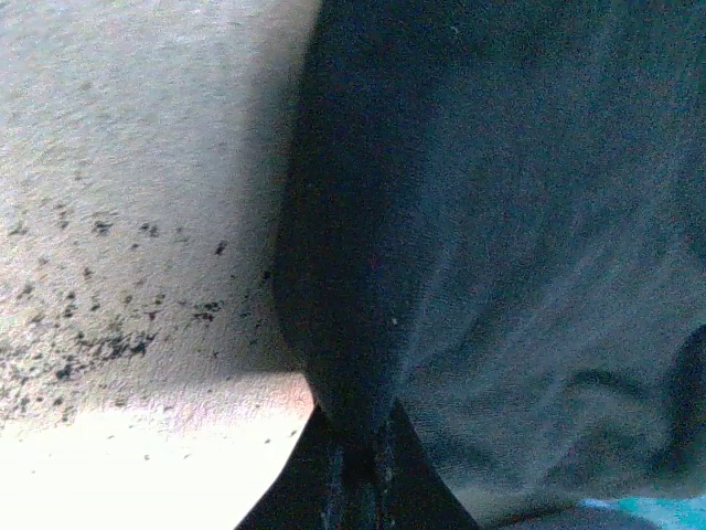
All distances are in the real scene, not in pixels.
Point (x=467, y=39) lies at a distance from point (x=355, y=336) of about 6.5 cm.
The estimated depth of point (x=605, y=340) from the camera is 16.5 cm.
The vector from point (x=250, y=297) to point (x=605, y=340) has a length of 14.2 cm.
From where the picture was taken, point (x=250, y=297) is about 9.1 cm away.
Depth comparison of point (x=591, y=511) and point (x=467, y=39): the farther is point (x=591, y=511).
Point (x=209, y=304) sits 8.6 cm from the camera.
